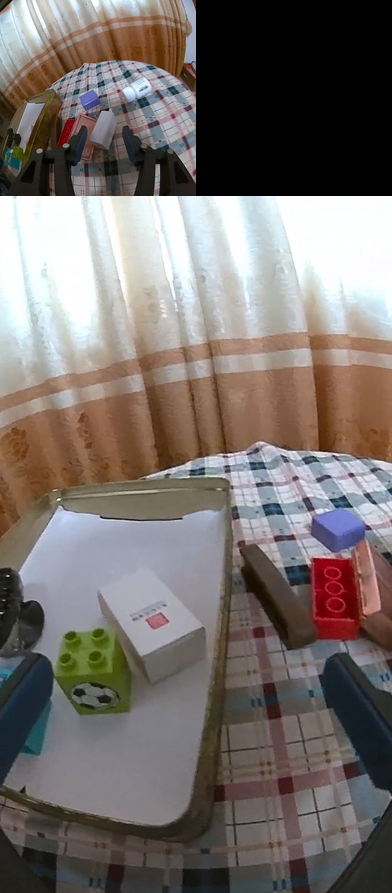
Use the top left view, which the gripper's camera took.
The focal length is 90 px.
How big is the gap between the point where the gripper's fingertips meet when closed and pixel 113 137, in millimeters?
31

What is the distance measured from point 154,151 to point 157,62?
73.2 centimetres

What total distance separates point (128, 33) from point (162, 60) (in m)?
0.309

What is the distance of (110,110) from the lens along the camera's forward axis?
187mm

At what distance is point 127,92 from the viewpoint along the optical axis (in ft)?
0.555

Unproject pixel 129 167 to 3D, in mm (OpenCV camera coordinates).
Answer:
(43, 97, 97)

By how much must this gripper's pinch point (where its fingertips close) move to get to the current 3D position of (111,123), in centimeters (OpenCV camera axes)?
(1.0, -0.9, 0.3)

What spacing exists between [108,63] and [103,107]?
19.8 centimetres

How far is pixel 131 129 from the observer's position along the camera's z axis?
141 millimetres

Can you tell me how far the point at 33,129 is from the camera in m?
0.148

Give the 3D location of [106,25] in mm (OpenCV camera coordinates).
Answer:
(39, -404, 400)

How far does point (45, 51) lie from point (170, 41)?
0.821 metres

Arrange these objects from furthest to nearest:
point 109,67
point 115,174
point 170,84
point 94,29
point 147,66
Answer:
point 94,29 > point 109,67 > point 147,66 > point 170,84 > point 115,174

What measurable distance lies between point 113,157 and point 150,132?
0.225ft

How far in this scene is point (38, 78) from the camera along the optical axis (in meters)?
0.639

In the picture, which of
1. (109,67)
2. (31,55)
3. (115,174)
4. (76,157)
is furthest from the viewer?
(31,55)

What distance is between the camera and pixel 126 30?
439mm

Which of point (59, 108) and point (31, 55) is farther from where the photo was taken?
point (31, 55)

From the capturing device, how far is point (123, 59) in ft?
1.692

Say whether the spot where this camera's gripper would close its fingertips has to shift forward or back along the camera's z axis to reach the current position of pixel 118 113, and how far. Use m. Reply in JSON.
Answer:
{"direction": "forward", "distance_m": 0.049}

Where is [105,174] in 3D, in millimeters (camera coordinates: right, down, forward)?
(8, 112, 101)

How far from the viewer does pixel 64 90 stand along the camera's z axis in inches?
12.13

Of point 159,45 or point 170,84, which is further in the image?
point 159,45

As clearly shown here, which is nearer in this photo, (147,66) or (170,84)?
(170,84)

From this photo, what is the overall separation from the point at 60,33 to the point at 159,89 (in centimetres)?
54.8

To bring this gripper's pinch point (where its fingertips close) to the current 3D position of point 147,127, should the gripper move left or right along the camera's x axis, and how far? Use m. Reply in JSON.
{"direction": "right", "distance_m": 0.071}

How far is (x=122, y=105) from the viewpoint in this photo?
0.184 m
